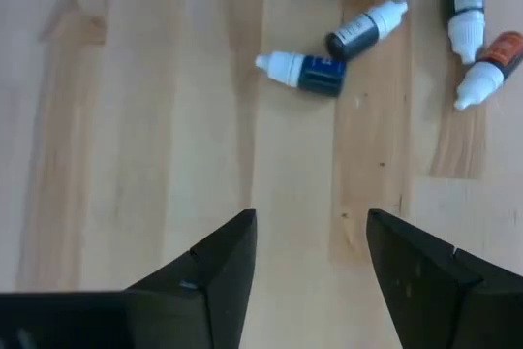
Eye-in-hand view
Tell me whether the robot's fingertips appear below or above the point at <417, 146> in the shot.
below
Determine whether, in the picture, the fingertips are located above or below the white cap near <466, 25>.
below
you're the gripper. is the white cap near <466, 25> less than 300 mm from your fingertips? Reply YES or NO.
YES
